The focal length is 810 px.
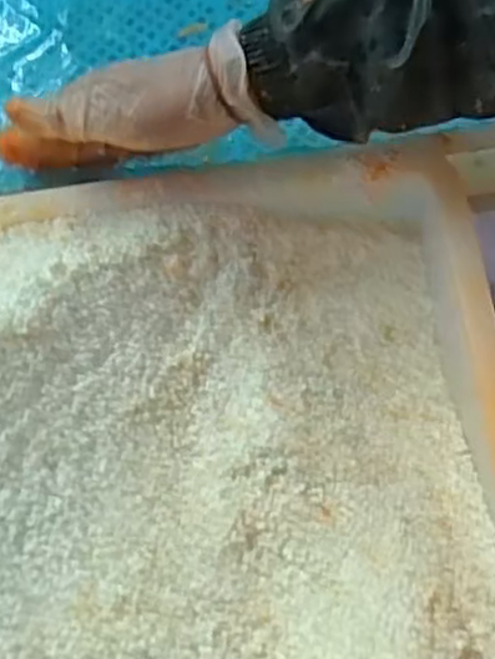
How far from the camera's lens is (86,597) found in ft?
1.323

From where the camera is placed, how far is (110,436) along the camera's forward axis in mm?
446

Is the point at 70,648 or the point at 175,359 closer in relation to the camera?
the point at 70,648

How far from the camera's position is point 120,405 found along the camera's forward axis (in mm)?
452

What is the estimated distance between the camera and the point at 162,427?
0.460m

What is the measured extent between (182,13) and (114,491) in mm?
353

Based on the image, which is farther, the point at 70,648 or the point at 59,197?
the point at 59,197

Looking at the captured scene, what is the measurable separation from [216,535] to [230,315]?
121 mm

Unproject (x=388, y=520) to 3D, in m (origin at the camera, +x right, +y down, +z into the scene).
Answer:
(0.073, 0.096, 0.434)

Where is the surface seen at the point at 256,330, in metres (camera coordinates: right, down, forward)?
(0.005, -0.001, 0.481)

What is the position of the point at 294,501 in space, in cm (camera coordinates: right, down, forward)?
(2.5, 8.9, 44.7)

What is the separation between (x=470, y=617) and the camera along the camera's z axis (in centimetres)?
40.8

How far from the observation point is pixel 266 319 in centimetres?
48.6

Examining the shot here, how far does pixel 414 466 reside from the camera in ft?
1.500

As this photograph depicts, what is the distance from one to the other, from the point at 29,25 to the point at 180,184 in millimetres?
230

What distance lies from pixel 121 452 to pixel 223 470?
0.055 metres

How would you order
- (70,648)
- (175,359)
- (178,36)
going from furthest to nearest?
(178,36)
(175,359)
(70,648)

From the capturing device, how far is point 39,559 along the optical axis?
1.327 feet

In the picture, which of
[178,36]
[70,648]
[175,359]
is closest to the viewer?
[70,648]

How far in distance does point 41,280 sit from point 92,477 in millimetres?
108

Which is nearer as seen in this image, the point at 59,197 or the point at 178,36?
the point at 59,197

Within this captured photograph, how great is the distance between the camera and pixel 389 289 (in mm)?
512

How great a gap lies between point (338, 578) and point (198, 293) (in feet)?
0.563
